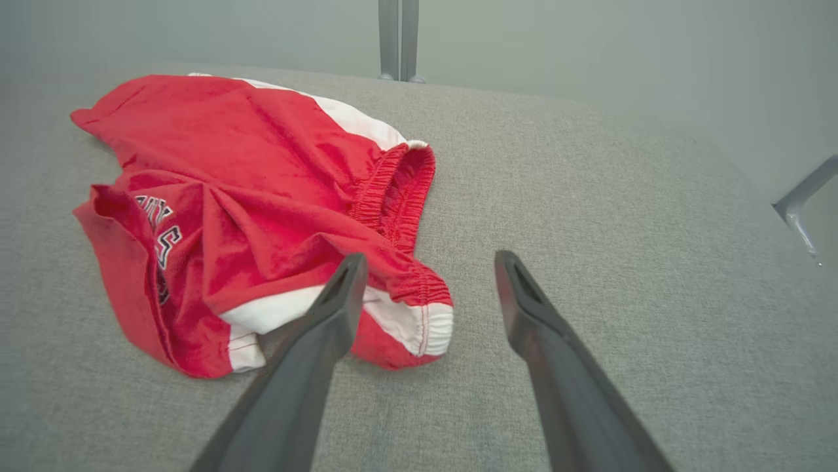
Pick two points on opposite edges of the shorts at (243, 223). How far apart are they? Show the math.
Actual span ≈ 21.3 cm
Endpoints: (84, 231), (421, 215)
Span in the image = √((421 - 84)² + (231 - 215)²) = 337 px
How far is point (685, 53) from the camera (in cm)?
58.7
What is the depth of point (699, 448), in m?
0.171
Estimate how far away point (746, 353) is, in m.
0.203
